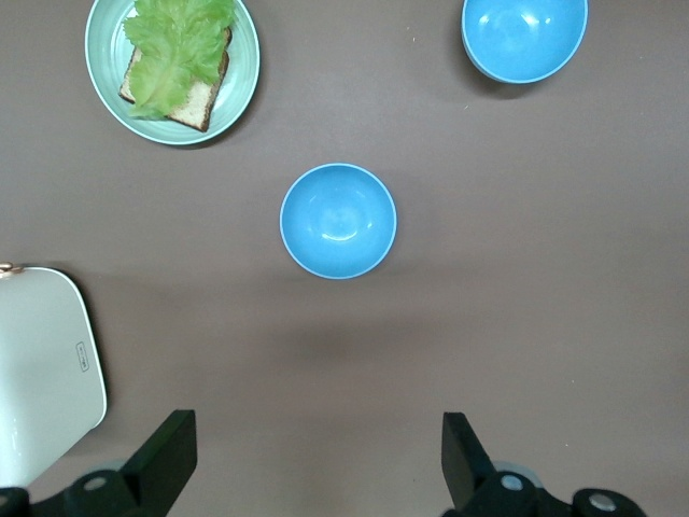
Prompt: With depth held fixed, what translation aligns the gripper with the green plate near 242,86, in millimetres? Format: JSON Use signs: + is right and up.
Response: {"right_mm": -116, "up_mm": 243}

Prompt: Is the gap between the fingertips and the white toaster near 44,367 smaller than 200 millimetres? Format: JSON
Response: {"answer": false}

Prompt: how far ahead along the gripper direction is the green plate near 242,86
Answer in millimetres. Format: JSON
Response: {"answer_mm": 355}

